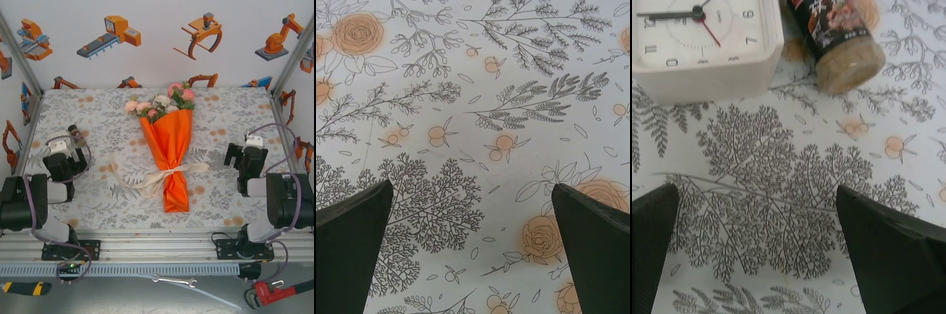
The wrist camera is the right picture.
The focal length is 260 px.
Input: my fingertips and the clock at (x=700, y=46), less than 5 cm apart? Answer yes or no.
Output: No.
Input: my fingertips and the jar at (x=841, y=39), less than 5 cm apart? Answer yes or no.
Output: No.
